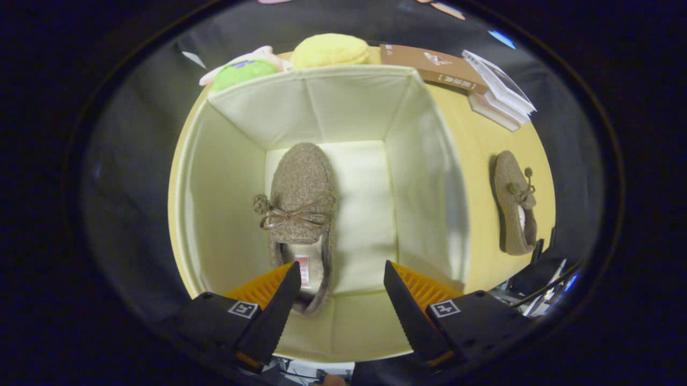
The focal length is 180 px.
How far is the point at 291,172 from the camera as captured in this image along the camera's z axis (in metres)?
0.195

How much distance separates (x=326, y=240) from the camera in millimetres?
194

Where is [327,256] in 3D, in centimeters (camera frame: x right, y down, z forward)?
(-2.4, 7.5, 19.1)

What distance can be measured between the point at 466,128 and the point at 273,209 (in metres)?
0.394

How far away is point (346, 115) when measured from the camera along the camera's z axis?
17.9 centimetres

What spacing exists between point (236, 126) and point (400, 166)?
206mm

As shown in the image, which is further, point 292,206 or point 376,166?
point 376,166

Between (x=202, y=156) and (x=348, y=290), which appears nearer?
(x=202, y=156)

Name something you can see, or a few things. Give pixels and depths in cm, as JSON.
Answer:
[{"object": "yellow table", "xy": [483, 144], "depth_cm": 28.1}, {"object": "box", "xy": [365, 207], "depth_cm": 24.4}]

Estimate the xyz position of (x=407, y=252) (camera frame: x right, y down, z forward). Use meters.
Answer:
(0.073, 0.074, 0.198)

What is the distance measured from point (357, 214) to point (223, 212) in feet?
0.559

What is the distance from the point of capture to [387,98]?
145mm

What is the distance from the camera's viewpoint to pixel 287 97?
0.135m

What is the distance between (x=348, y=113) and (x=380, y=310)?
0.276 metres

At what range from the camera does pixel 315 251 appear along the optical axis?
20.5 centimetres

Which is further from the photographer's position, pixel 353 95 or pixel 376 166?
pixel 376 166

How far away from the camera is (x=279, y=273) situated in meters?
0.117

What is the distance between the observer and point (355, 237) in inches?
9.37
